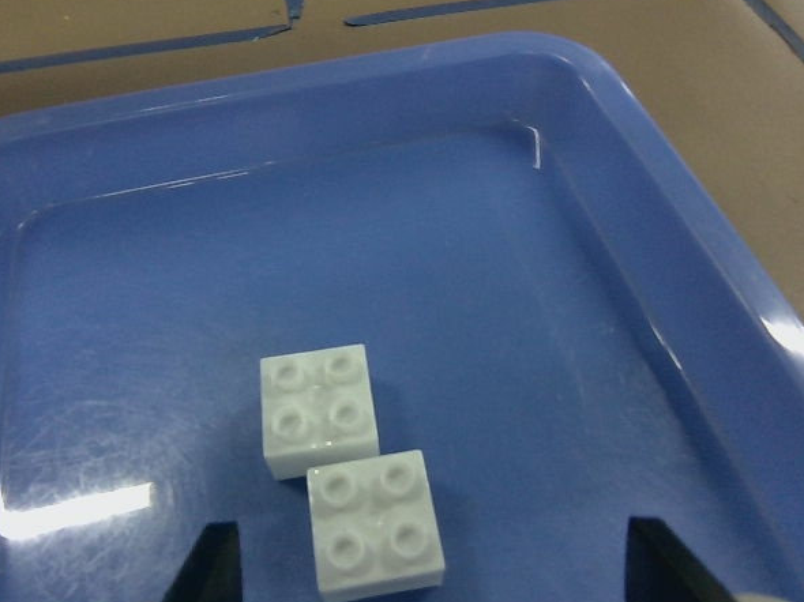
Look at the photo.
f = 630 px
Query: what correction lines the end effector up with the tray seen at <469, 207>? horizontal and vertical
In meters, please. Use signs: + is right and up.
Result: (0.022, 0.089)
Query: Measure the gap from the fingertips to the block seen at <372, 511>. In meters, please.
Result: 0.017
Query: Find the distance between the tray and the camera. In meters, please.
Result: 0.251
